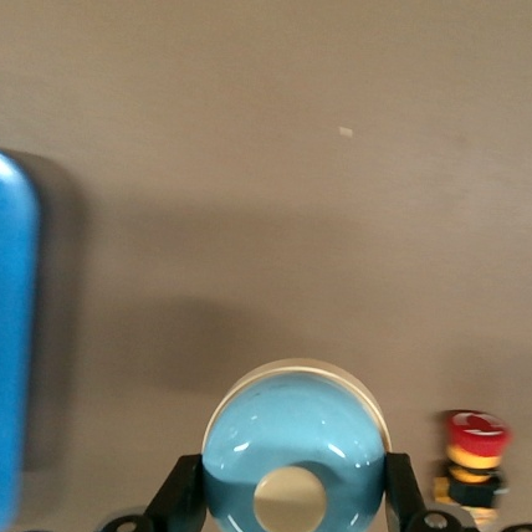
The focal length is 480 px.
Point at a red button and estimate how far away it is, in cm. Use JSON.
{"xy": [477, 431], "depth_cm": 30.2}
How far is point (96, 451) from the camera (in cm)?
34.1
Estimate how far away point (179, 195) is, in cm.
30.4
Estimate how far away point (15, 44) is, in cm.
28.8
